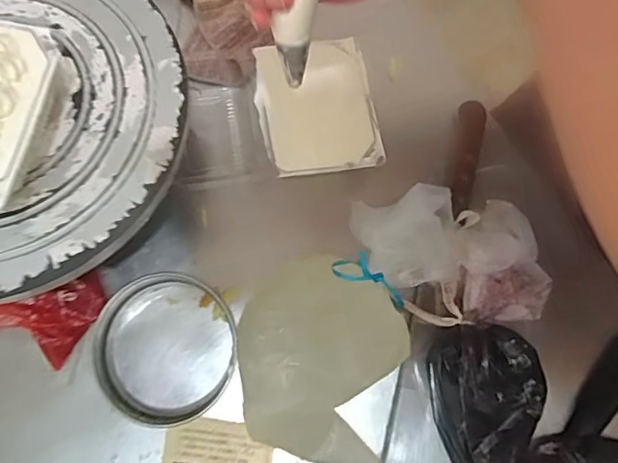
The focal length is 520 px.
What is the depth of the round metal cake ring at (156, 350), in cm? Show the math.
Endpoints: (164, 272), (164, 428)
Real size ~ 12.9 cm
Size in the image = 428 - 272 = 156 px
Distance from the camera = focal length * real size / size in the image = 520 * 12.9 / 156 = 43.0 cm
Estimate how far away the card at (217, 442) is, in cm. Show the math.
Endpoints: (164, 448), (272, 448)
Real size ~ 8.8 cm
Size in the image = 272 - 164 = 108 px
Distance from the camera = focal length * real size / size in the image = 520 * 8.8 / 108 = 42.4 cm
